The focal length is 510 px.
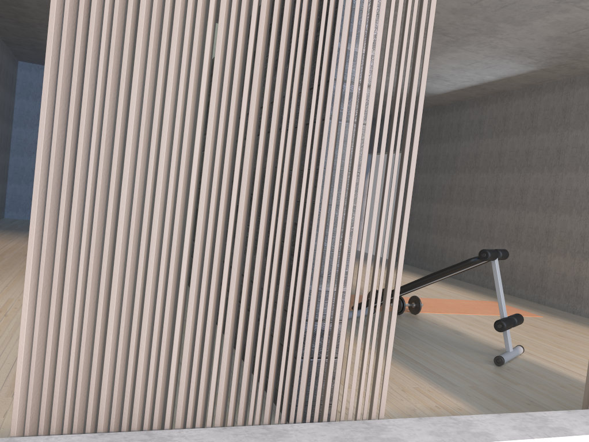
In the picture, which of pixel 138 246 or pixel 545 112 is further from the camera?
pixel 545 112

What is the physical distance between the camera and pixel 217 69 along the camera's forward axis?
1.41 metres

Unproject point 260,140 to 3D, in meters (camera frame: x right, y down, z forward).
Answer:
(-0.10, -0.23, 1.47)

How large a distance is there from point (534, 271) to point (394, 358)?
3.94m

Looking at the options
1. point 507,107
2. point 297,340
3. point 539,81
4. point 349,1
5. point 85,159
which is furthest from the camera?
point 507,107

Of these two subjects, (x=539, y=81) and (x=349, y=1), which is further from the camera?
(x=539, y=81)

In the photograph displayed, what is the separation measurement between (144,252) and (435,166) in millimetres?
7728

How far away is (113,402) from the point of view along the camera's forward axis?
1.39 m

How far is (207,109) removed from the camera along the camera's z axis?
4.74m

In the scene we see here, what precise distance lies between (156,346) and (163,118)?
632 millimetres

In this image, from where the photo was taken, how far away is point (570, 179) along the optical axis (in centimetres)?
601

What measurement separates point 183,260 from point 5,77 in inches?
323

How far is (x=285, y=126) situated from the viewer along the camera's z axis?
149cm

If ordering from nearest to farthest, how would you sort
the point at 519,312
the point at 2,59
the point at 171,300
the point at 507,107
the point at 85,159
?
the point at 85,159 → the point at 171,300 → the point at 519,312 → the point at 507,107 → the point at 2,59

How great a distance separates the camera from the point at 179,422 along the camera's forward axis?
4.77 feet

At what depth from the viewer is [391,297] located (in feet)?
13.5

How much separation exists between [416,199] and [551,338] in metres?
4.77

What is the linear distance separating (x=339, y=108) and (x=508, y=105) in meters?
6.31

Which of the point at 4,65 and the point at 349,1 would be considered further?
the point at 4,65

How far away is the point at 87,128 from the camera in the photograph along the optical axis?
132cm

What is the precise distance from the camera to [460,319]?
477 centimetres

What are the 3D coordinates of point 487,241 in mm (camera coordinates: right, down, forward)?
(2731, 289, 7218)

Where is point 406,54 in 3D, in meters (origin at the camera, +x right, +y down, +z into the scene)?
(1.32, -1.95, 6.00)
